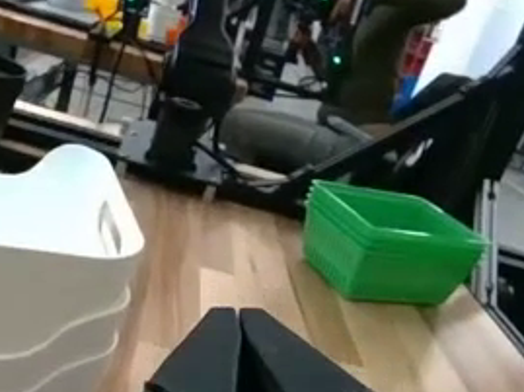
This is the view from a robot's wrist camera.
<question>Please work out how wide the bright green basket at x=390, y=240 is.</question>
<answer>About 171 mm.</answer>
